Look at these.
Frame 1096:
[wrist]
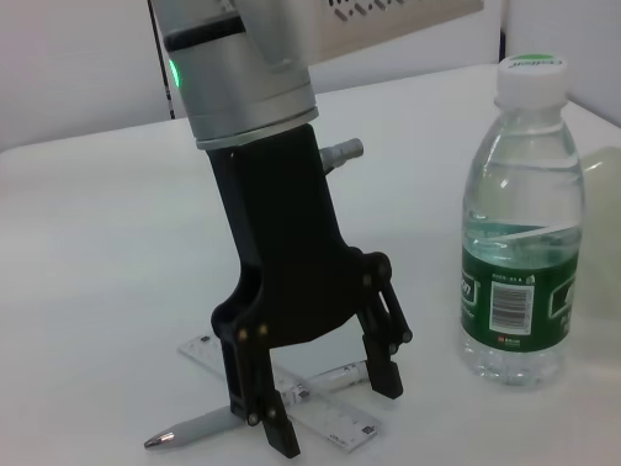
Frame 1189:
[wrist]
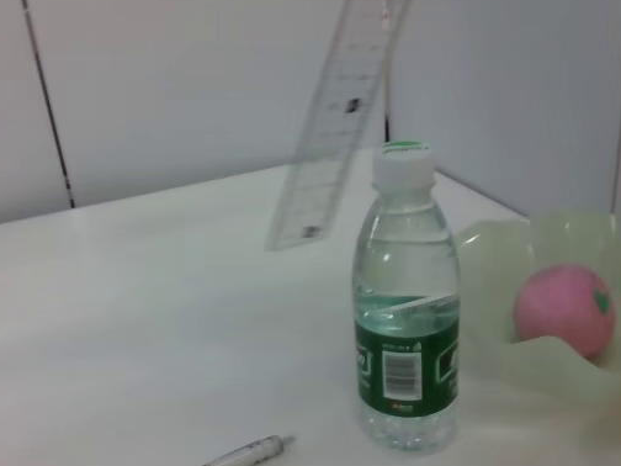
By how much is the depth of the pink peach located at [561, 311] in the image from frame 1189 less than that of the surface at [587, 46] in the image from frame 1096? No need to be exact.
29 centimeters.
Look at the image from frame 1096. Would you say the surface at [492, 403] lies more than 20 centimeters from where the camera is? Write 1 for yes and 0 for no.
1
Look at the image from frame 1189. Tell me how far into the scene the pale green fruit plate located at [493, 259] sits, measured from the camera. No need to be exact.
59 centimeters.
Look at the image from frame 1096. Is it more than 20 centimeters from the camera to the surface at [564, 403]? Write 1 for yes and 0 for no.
1
